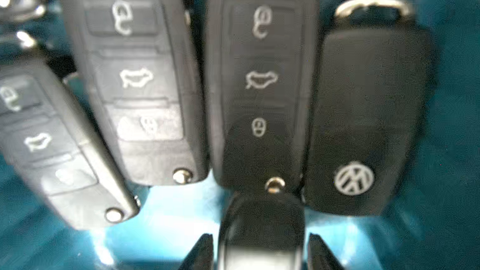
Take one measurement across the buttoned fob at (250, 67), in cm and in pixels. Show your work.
True size ≈ 3.0 cm
Opposite edges: (205, 66), (313, 70)
Size in pixels = √((313 − 205)² + (70 − 66)²) = 108 px
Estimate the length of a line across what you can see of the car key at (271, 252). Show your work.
True size ≈ 3.2 cm
Opposite edges: (217, 250), (302, 254)
Size in pixels = √((302 − 217)² + (254 − 250)²) = 85 px
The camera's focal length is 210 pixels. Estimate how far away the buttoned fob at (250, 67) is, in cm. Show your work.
Distance from the camera = focal length × true size / size in pixels = 210 × 3.0 / 108 = 5.8 cm
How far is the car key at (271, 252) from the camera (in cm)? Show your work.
Distance from the camera = focal length × true size / size in pixels = 210 × 3.2 / 85 = 7.9 cm
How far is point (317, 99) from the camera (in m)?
0.062
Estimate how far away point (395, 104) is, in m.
0.061
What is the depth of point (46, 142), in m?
0.069
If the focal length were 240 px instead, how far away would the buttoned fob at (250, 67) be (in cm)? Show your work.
Distance from the camera = focal length × true size / size in pixels = 240 × 3.0 / 108 = 6.7 cm
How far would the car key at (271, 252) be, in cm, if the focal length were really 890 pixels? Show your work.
Distance from the camera = focal length × true size / size in pixels = 890 × 3.2 / 85 = 33.5 cm
